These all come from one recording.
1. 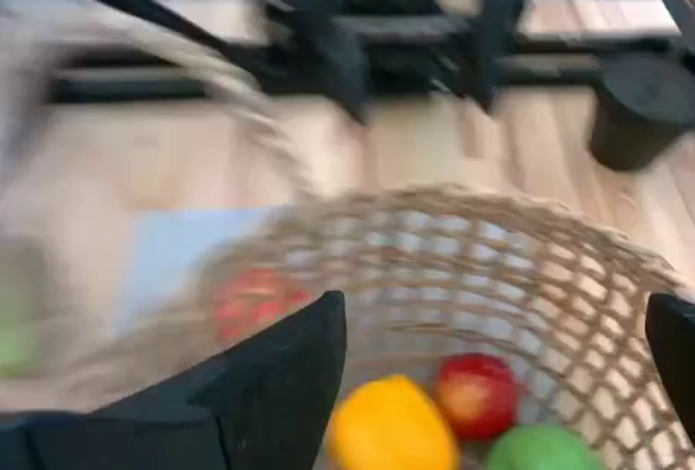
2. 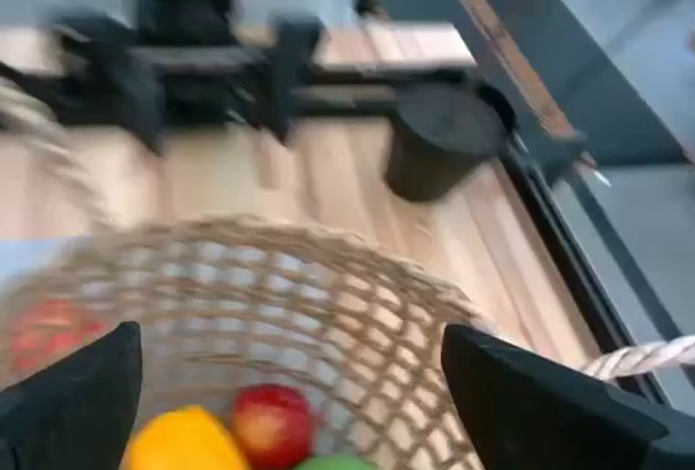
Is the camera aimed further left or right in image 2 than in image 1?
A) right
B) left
A) right
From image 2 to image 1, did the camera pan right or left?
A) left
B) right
A) left
